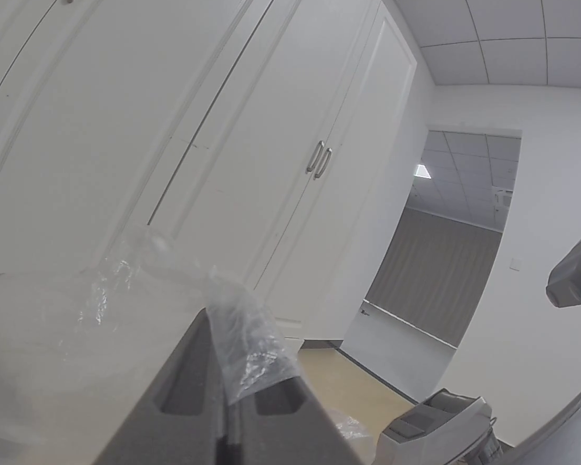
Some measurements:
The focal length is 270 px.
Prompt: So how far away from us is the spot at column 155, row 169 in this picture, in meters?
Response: approximately 0.514 meters

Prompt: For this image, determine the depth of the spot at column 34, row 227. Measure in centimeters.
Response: approximately 38.2 centimeters

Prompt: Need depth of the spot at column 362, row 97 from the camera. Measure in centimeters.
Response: approximately 90.0 centimeters

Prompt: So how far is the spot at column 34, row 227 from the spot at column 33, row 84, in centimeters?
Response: approximately 27.9 centimeters

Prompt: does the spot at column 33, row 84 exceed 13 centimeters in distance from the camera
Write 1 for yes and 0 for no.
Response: 1

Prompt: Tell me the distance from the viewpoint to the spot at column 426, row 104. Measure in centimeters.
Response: approximately 255.2 centimeters

